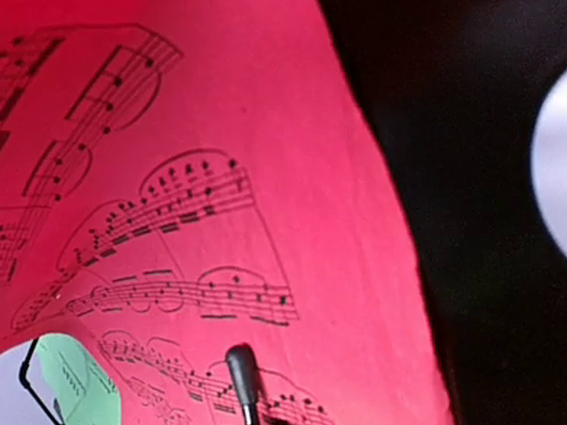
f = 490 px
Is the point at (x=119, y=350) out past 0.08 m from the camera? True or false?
True
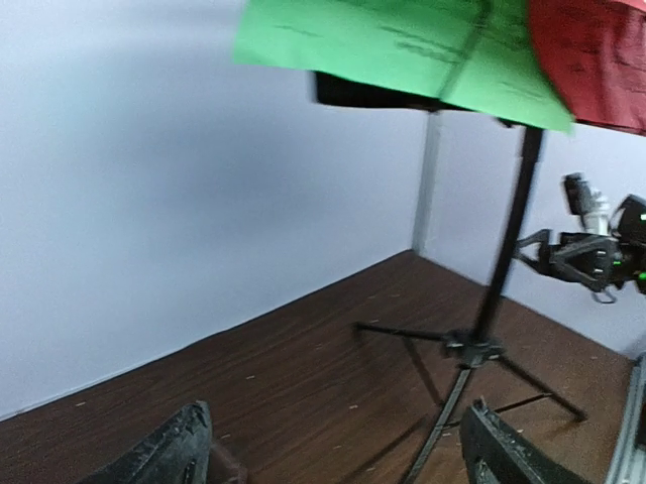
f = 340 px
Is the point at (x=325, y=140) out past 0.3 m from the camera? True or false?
True
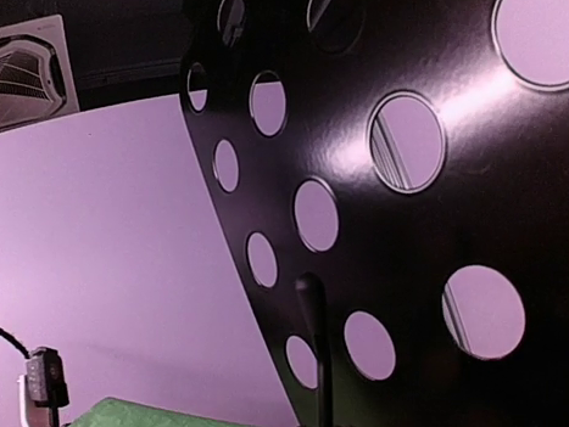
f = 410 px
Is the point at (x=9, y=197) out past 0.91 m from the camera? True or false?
False
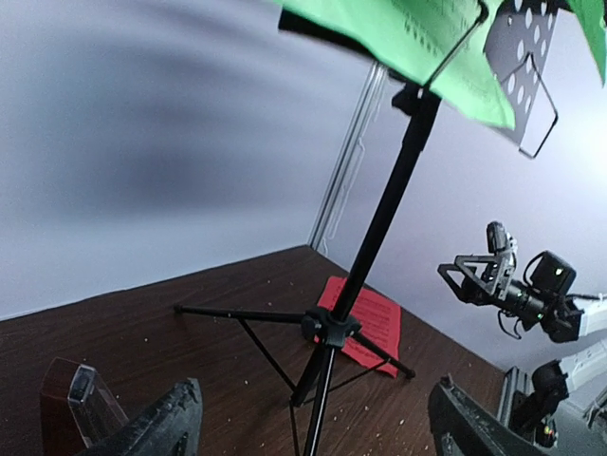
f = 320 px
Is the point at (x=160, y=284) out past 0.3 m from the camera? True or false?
True
